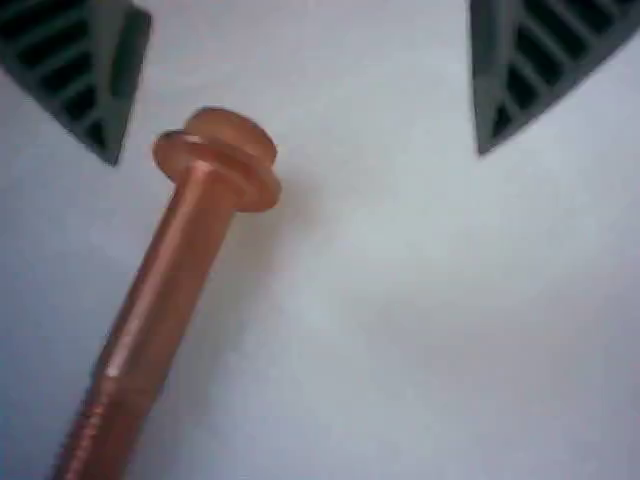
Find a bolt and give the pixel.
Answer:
(190, 269)

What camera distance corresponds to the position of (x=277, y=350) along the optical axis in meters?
0.21

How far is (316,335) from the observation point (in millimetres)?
205

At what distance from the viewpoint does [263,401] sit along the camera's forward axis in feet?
0.73

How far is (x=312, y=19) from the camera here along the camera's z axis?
0.488 ft

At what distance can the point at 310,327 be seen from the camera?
0.20 metres

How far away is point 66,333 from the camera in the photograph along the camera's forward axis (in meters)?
0.21

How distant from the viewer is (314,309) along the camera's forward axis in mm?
199

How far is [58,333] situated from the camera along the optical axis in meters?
0.21

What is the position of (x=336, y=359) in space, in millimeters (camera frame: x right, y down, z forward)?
(8, 56, 211)
